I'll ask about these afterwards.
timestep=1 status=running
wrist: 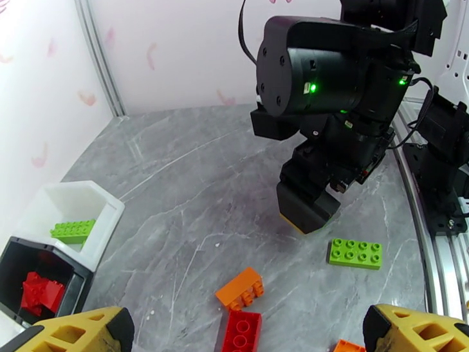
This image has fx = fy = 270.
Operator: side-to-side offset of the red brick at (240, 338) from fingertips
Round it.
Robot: left: 1 centimeter
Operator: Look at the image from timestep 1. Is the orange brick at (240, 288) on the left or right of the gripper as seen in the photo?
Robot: left
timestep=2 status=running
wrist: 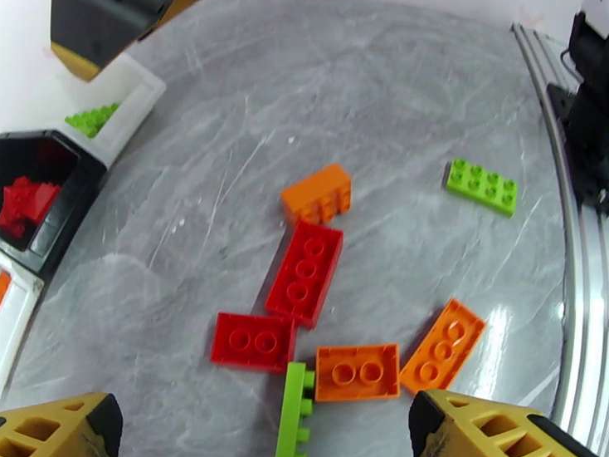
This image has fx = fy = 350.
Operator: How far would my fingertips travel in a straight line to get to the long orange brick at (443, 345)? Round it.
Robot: ~15 centimeters
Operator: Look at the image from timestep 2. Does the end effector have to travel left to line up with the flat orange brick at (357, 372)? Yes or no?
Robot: no
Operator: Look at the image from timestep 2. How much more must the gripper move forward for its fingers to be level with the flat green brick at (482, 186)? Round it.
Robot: ~17 centimeters
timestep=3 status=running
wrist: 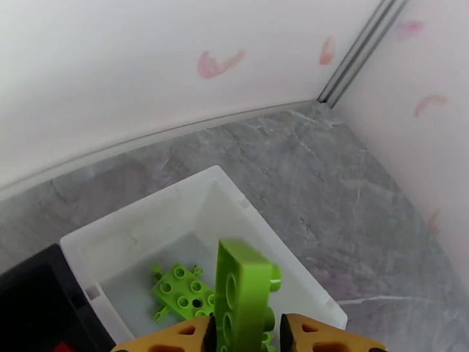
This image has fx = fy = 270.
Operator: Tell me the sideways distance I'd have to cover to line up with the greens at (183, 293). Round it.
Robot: left: 5 centimeters
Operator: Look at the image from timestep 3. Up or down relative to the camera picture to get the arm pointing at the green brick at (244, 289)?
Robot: up
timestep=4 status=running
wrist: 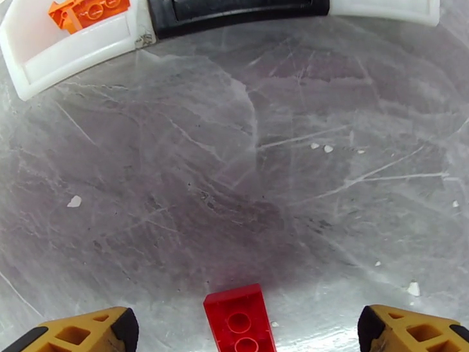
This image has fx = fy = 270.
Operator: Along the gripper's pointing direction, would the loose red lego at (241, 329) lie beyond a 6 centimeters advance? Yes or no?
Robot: no
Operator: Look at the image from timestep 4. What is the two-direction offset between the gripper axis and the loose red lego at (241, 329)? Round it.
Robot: left: 1 centimeter and down: 4 centimeters
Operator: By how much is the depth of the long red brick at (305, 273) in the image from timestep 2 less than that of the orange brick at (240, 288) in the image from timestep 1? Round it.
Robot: 4 centimeters
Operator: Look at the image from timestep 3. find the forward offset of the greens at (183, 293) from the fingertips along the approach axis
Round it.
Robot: ~7 centimeters
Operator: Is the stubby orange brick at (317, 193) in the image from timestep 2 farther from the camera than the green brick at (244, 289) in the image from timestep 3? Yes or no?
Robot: yes
